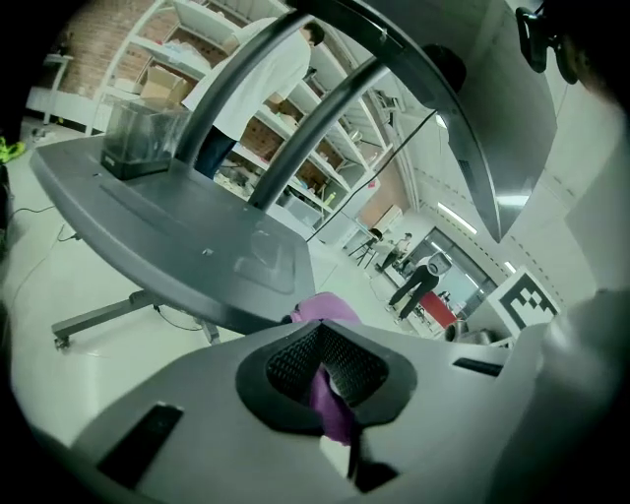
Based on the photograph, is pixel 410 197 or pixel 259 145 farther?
pixel 410 197

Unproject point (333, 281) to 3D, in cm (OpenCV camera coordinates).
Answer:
(21.9, 42.3, 187.7)

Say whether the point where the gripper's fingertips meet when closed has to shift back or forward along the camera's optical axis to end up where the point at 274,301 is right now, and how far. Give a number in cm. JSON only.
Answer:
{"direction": "forward", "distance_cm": 4.5}

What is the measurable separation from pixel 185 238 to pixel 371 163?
243.4 centimetres

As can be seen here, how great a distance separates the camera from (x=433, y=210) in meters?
4.254

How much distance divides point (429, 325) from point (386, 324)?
3247mm

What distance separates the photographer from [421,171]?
3.086 m

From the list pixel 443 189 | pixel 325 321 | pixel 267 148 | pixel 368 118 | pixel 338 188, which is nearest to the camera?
pixel 325 321

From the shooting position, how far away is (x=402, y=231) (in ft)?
15.460

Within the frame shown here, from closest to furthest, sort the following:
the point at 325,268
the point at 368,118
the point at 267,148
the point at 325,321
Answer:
1. the point at 325,321
2. the point at 325,268
3. the point at 368,118
4. the point at 267,148

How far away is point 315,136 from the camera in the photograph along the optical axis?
24.7 cm

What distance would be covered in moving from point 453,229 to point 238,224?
6.071m

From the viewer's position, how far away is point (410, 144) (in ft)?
8.028

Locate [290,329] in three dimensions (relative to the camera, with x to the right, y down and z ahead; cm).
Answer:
(-1.7, 5.4, 9.2)

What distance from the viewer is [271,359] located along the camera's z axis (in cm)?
5.9

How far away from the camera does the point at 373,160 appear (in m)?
1.955

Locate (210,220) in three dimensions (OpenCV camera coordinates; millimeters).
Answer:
(-142, -38, 173)

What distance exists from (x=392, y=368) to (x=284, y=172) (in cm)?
31.9

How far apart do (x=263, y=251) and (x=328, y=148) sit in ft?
8.375

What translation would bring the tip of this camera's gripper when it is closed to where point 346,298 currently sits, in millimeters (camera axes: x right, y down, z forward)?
(363, 555, 1606)

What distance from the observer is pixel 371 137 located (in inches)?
72.82

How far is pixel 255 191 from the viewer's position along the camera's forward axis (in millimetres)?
294

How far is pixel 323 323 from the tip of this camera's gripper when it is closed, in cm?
1.2

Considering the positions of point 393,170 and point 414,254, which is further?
point 414,254

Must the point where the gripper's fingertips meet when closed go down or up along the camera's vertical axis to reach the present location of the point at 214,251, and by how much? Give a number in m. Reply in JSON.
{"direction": "up", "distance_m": 0.050}

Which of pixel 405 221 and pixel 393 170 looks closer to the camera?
pixel 393 170

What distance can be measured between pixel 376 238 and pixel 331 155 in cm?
259.3
